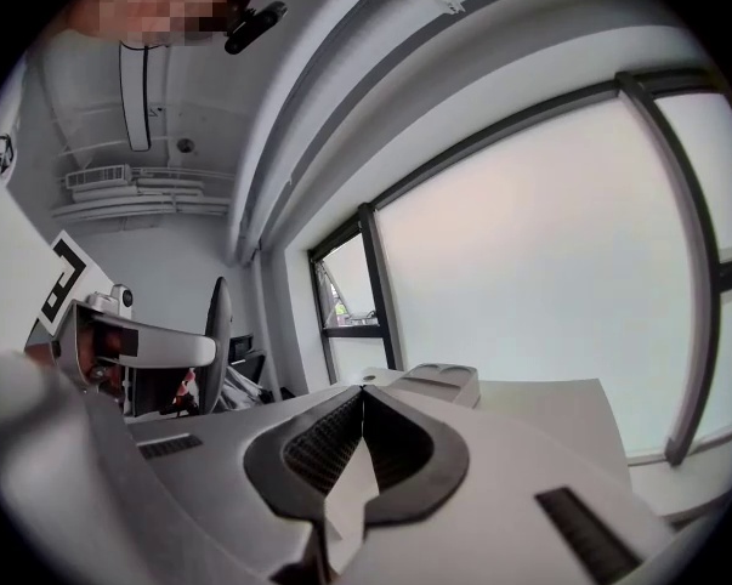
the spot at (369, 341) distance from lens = 4.6 feet
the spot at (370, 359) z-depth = 4.6 feet
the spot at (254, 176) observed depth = 6.9 feet
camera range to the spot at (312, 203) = 4.0 feet
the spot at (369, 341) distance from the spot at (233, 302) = 6.5 feet
